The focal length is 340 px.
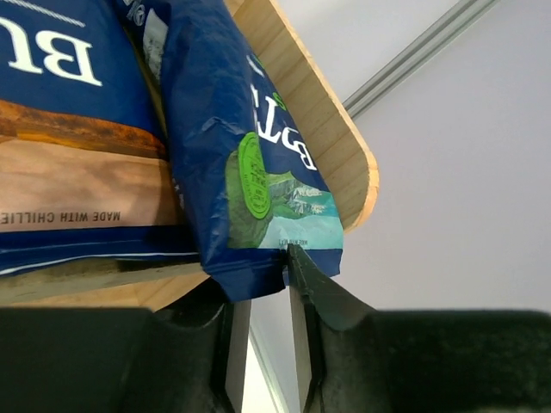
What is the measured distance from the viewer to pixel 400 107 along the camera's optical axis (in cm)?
60.6

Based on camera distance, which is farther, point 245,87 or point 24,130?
point 245,87

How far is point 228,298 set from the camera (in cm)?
9.5

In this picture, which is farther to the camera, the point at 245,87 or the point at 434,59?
the point at 434,59

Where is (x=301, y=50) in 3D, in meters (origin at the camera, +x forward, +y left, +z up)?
(0.222, -0.017, 0.106)

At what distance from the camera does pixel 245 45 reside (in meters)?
0.132

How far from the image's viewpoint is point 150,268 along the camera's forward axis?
0.116 m

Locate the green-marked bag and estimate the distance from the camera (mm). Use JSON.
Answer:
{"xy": [250, 172], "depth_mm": 107}

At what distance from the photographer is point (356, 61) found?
577 millimetres

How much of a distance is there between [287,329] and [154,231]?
673mm

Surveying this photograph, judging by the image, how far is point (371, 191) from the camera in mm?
193

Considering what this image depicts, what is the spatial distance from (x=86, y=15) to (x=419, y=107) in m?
0.581

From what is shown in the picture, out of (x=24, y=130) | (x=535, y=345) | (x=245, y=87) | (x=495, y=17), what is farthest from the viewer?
(x=495, y=17)

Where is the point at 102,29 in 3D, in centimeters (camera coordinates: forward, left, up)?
(11.4, 6.0, 6.2)

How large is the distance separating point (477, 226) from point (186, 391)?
0.565 m

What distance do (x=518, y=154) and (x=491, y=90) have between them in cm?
11.1

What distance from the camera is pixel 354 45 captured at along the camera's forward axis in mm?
546

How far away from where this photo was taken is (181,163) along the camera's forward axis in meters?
0.100
